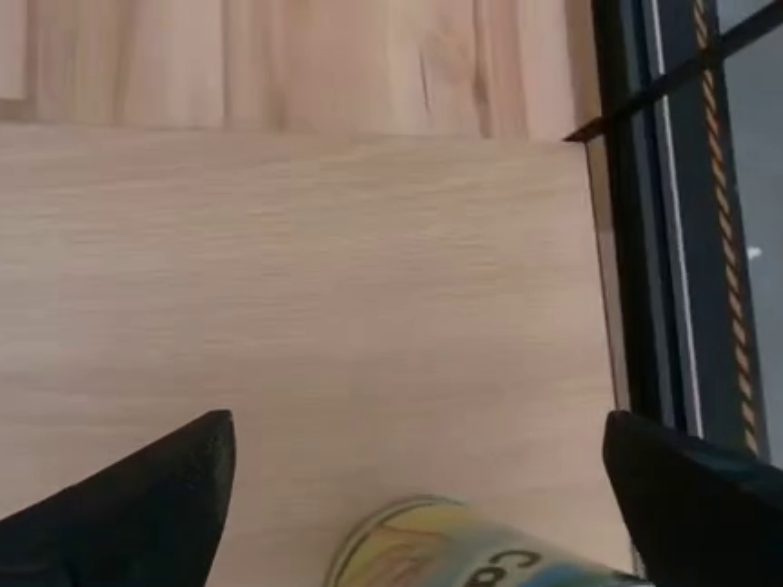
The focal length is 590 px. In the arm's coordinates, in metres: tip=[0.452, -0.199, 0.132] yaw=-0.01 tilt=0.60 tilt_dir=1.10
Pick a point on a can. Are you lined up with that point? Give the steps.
Can: pixel (447, 584)
Going straight down, the gripper lands at: (326, 431)
Error right in the image: about 0.015 m
Error up in the image: about -0.035 m
Image right, in the arm's axes = (cos(yaw), sin(yaw)) = (cos(-0.01), sin(-0.01)) = (1.000, -0.010)
Image up, in the arm's axes = (-sin(yaw), cos(yaw)) = (0.010, 1.000)
Move = error right * image right + error up * image up = 0.015 * (1.000, -0.010) + (-0.035) * (0.010, 1.000) = (0.015, -0.035) m
Goal = tip + move = (0.452, -0.199) + (0.015, -0.035) = (0.467, -0.234) m
Distance to move = sqrt(0.015^2 + (-0.035)^2) = 0.038 m
Lined up (within 0.02 m)? 0.038 >= 0.02, so no
